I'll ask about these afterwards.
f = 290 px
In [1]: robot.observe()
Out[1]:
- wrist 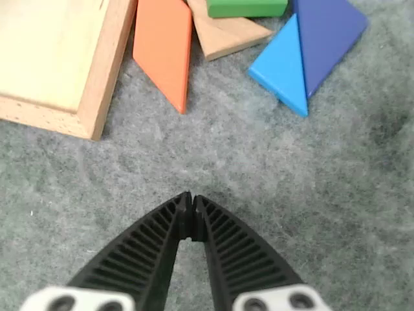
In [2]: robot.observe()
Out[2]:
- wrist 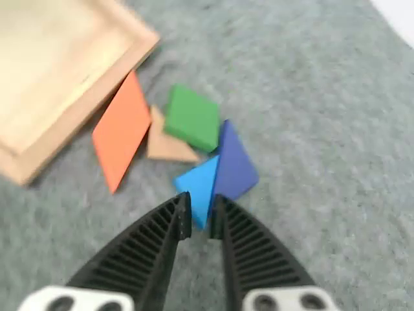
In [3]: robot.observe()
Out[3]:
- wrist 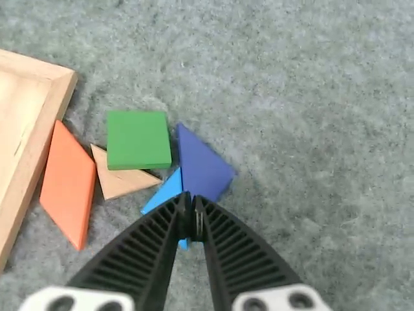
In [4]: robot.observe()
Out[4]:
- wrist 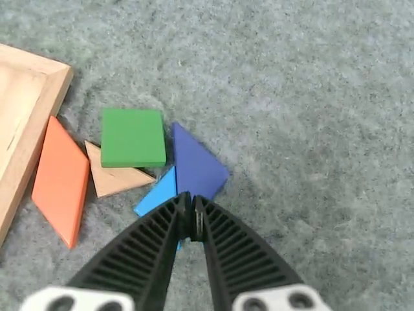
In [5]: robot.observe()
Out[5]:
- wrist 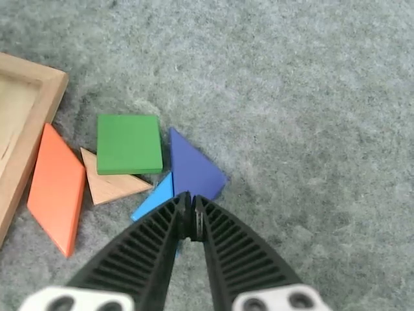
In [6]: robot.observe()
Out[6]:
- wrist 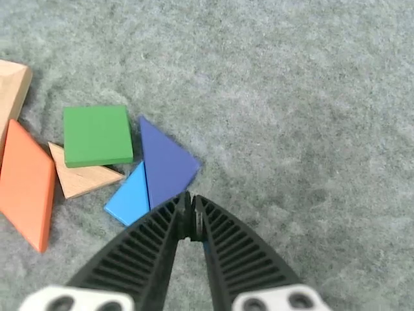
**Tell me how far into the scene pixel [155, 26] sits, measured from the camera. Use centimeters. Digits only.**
20.3

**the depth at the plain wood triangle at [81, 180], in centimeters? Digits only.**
16.2

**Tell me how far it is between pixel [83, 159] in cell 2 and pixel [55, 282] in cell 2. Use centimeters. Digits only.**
6.2

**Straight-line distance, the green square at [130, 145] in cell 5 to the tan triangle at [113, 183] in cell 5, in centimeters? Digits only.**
2.4

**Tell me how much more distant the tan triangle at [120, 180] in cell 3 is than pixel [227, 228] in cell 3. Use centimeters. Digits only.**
5.7

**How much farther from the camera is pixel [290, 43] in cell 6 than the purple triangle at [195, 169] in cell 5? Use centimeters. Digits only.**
4.6

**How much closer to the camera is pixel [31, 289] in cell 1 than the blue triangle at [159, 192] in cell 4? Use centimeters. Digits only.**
3.6

